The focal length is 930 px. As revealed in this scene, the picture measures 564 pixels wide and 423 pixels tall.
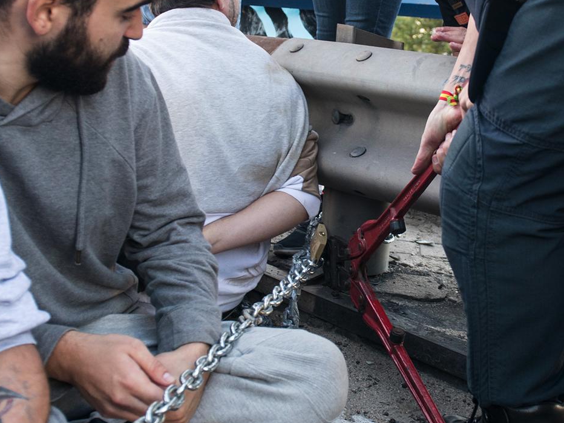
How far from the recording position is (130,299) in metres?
2.46

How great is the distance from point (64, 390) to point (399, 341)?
3.33 feet

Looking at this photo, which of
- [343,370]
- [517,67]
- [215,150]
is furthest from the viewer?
[215,150]

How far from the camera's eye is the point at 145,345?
86.5 inches

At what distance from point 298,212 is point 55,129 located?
4.05 ft

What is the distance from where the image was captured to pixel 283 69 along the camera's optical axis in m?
3.42

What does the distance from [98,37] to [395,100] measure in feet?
4.22

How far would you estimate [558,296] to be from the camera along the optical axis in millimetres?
2004

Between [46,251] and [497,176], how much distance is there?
42.1 inches

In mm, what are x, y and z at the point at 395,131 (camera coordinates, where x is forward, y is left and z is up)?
(3236, -393, 277)

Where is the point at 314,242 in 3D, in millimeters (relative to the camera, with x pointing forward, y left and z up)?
(3172, -110, -106)

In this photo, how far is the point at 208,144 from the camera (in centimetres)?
310

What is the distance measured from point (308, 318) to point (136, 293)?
110 centimetres

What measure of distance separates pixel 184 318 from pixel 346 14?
253 cm

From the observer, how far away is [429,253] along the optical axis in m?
4.10

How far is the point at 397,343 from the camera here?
270 cm

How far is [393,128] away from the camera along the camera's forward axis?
3.25 metres

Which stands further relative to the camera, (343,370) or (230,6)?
(230,6)

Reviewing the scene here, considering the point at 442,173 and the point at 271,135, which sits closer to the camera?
the point at 442,173

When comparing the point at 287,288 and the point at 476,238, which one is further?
the point at 287,288

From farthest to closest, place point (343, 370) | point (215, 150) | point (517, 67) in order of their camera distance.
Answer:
1. point (215, 150)
2. point (343, 370)
3. point (517, 67)

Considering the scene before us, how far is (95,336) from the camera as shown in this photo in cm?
206

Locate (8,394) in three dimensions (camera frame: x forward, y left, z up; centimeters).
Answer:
(170, 51, -34)
